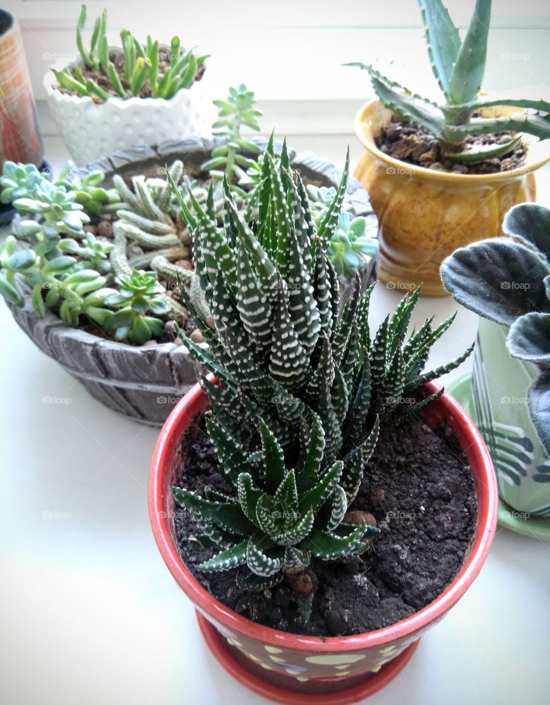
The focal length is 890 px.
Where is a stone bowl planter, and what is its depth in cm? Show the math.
Pixel: (158, 363)
Edges: (85, 386), (290, 152)
Size in pixels = √((290 − 85)² + (386 − 152)²) = 311 px
True size ≈ 16.0 cm
Distance = focal length × true size ÷ size in pixels = 890 × 16.0 ÷ 311 = 45.8 cm
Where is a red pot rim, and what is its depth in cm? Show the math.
Pixel: (329, 641)
Edges: (153, 532), (492, 537)
Size in pixels = √((492 − 153)² + (537 − 532)²) = 339 px
True size ≈ 13.1 cm
Distance = focal length × true size ÷ size in pixels = 890 × 13.1 ÷ 339 = 34.4 cm
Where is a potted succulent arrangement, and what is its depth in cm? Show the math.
Pixel: (309, 465)
Edges: (267, 152), (348, 702)
Size in pixels = √((348 − 267)² + (702 − 152)²) = 556 px
True size ≈ 21.5 cm
Distance = focal length × true size ÷ size in pixels = 890 × 21.5 ÷ 556 = 34.4 cm
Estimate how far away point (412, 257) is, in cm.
55.7
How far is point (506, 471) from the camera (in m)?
0.432
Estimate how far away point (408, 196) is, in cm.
53.3
